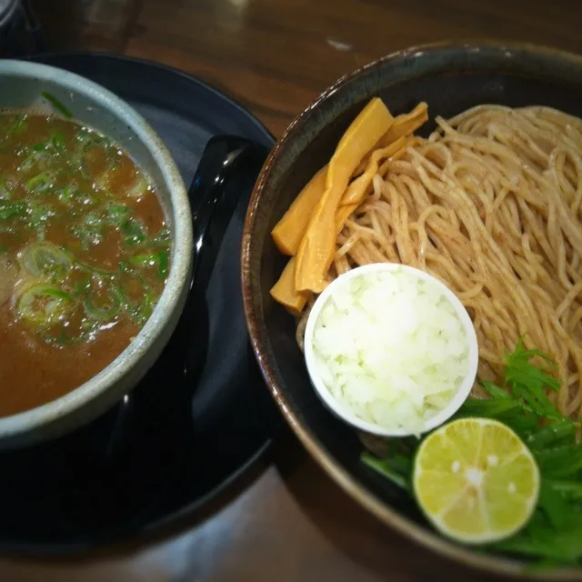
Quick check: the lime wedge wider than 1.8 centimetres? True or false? true
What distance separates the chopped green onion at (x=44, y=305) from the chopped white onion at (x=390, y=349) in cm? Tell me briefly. Just about 12.0 centimetres.
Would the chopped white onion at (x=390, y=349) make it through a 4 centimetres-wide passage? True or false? false
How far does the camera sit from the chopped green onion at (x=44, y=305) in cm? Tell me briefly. 27.2 centimetres.
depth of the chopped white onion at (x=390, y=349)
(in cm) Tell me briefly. 29.7 centimetres.
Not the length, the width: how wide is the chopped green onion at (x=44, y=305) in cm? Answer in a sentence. My estimate is 1.4 centimetres.
